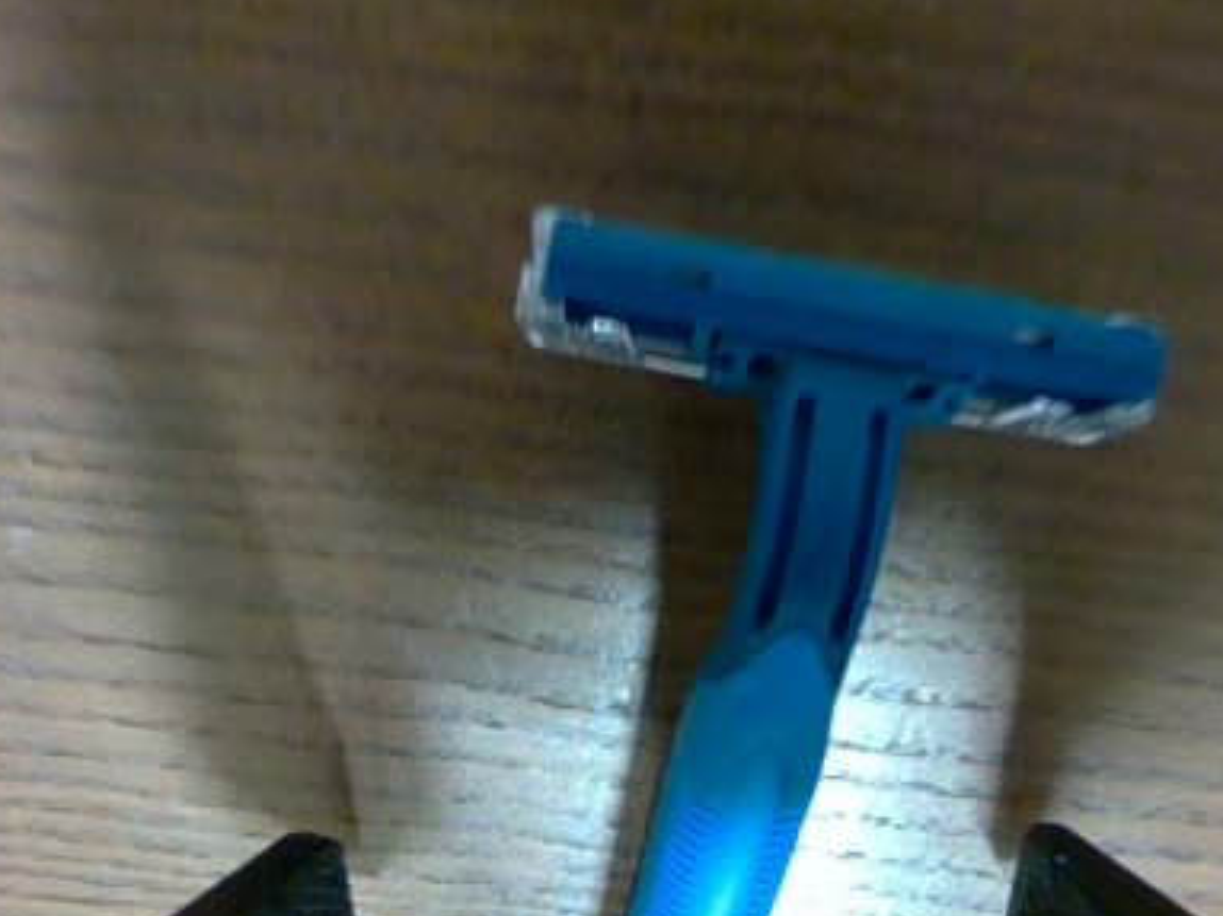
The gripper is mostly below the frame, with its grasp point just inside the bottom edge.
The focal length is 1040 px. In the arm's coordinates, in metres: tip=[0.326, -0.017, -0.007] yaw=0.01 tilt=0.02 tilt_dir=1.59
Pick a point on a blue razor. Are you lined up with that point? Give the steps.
Blue razor: pixel (790, 630)
Spot straight below the gripper: (641, 882)
Error right in the image ~ 0.010 m
Error up in the image ~ 0.035 m
Image right, in the arm's axes = (cos(yaw), sin(yaw)) = (cos(0.01), sin(0.01)) = (1.000, 0.010)
Image up, in the arm's axes = (-sin(yaw), cos(yaw)) = (-0.010, 1.000)
Move = error right * image right + error up * image up = 0.010 * (1.000, 0.010) + 0.035 * (-0.010, 1.000) = (0.010, 0.035) m
New position = tip + move = (0.326, -0.017) + (0.010, 0.035) = (0.336, 0.018) m
Distance to move = sqrt(0.010**2 + 0.035**2) = 0.036 m
Lined up (within 0.02 m)? 0.036 >= 0.02, so no
